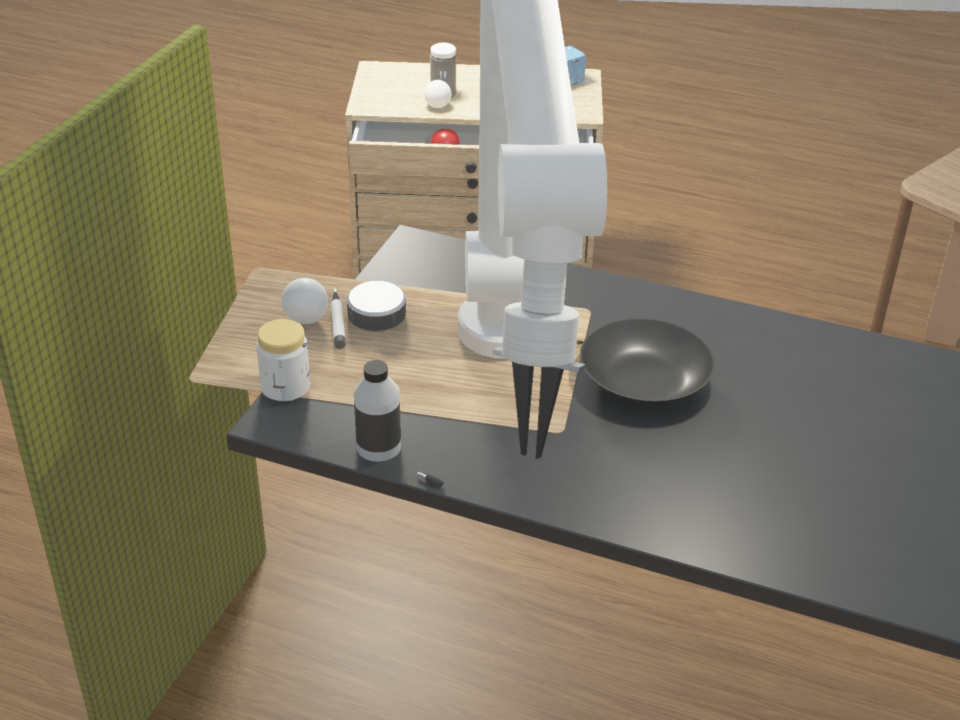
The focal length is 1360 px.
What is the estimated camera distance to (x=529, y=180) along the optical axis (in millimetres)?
1384

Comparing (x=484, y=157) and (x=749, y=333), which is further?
(x=749, y=333)

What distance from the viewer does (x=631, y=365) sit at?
74.35 inches

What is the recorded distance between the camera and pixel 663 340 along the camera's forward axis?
1913 millimetres

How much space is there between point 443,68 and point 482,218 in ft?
5.063

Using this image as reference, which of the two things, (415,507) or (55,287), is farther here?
(415,507)

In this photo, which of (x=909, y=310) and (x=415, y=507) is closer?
(x=415, y=507)

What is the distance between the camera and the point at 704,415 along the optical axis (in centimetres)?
181.2

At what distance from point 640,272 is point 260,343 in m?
2.027

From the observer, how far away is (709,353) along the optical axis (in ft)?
6.108

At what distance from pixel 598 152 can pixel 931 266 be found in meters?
2.552

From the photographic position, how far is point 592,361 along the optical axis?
6.139 feet

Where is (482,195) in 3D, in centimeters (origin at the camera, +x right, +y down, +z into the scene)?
(0.3, -21.8, 180.3)

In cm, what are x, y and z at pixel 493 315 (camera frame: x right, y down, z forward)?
(1.9, -6.2, 188.5)

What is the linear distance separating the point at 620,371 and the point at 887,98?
2.983 m

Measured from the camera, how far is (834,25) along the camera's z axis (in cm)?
493.5

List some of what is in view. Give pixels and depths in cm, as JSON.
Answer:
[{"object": "marker", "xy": [337, 322], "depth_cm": 193.5}, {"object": "ball", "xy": [304, 301], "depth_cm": 191.1}]

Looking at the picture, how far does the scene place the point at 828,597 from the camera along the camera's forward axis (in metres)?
1.559
